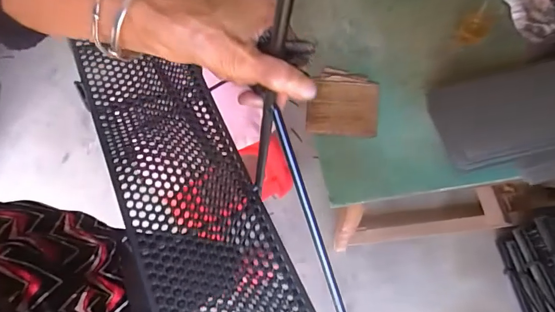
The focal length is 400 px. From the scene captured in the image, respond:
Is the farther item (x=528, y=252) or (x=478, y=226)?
(x=478, y=226)

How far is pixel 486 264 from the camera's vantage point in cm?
120.0

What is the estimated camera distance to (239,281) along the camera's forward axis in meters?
0.402

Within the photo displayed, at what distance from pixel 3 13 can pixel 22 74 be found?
5.386 feet

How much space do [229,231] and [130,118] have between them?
0.650ft

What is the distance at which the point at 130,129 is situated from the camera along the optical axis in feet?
1.637

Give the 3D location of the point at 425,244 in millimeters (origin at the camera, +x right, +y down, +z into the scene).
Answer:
(460, 277, 1233)

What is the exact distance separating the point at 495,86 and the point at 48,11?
0.722 meters

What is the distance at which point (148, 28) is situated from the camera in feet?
0.932

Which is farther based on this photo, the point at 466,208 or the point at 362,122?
the point at 466,208

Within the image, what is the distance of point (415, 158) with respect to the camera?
738 mm

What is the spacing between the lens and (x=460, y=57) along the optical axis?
0.780 m

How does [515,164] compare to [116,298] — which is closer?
[116,298]

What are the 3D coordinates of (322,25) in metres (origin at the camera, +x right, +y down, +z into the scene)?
(0.101, -0.292, 0.887)

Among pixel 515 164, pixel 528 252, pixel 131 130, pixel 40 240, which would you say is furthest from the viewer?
pixel 528 252

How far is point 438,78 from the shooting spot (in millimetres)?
772

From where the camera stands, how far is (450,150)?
0.717 metres

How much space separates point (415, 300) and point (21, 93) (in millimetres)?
1716

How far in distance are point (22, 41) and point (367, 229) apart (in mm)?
1054

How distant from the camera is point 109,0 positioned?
283 mm

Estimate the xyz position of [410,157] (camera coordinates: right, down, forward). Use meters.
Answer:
(0.248, 0.002, 0.742)

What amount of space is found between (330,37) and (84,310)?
2.350ft

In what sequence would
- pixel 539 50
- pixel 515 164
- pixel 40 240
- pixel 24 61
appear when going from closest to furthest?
pixel 40 240 < pixel 515 164 < pixel 539 50 < pixel 24 61
